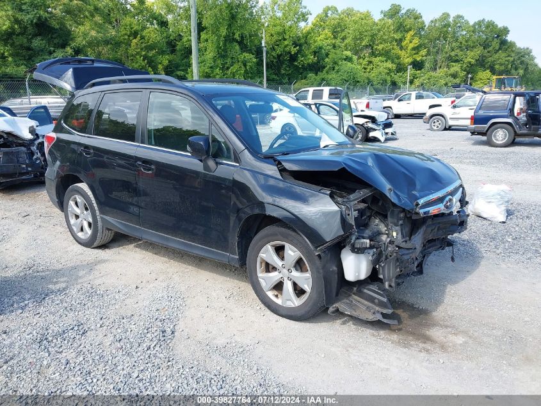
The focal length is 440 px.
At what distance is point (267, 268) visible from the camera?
12.5ft

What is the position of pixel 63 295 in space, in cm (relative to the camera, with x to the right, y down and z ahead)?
(-203, 90, 426)

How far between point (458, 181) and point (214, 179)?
2296 millimetres

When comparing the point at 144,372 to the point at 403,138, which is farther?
the point at 403,138

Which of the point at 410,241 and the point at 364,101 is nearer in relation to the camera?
the point at 410,241

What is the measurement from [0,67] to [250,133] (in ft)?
110

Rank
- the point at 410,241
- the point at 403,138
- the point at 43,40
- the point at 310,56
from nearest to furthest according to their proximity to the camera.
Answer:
the point at 410,241, the point at 403,138, the point at 43,40, the point at 310,56

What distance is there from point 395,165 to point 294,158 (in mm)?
864

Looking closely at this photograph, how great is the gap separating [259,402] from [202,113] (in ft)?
8.35

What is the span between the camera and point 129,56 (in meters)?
42.5

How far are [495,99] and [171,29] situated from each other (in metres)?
44.4

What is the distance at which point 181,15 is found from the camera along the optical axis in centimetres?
5059

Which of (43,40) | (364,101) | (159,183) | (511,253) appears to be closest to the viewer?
(159,183)

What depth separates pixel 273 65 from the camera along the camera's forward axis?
5616 centimetres

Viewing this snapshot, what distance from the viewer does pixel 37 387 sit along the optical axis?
2.92 metres

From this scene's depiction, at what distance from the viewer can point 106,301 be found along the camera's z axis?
4137 mm

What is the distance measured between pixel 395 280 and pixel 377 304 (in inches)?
11.4

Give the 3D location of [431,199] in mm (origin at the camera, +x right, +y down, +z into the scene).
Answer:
(1330, -26, 3596)

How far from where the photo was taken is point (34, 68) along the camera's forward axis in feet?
32.9

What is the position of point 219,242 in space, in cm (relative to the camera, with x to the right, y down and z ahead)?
(-47, 37, 401)

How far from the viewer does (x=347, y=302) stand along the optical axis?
3.44m

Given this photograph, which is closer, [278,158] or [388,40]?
[278,158]

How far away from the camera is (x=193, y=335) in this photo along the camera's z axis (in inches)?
139
